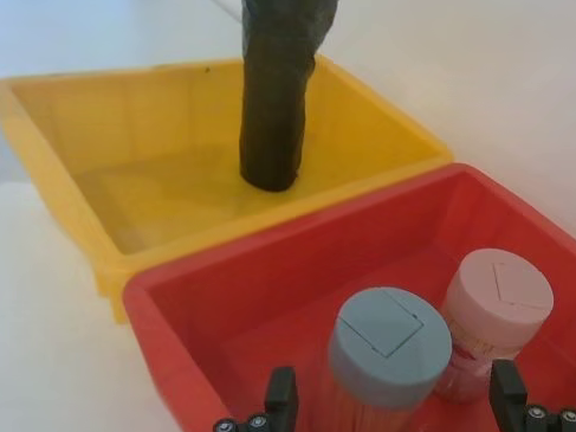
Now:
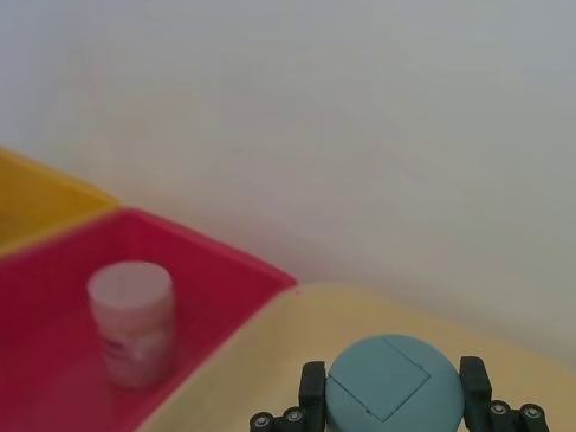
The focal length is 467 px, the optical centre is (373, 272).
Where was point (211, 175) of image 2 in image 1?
[536, 120]
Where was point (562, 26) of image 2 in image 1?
out of view
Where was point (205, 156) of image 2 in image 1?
[538, 94]
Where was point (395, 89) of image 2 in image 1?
out of view
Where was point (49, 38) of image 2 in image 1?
out of view
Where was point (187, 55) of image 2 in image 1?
out of view
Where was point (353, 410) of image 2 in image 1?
moved
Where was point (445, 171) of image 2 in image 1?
out of view
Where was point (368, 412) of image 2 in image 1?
moved
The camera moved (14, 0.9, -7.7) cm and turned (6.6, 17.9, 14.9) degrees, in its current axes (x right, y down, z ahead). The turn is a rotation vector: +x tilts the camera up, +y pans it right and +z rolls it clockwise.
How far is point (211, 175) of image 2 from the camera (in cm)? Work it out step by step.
Same point in image 1: (536, 120)
Lens distortion: small
Without the rotation = (536, 120) rotated by (-6.6, -17.9, -14.9) degrees = (349, 167)
Parallax in x = 349 - 211 = 138 px
Pixels from centre = 349 - 373 = -24 px
Depth = (focal length · move right - pixels from centre · move ahead) / parallax = (467 · 14 - (-24) · (-7.7)) / 138 = (6538 - 184.8) / 138 = 6353.2 / 138 = 46.0 cm
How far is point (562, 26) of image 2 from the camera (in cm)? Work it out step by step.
Same point in image 1: out of view, so can't triangulate
Depth by eye ≈ 27.7 cm
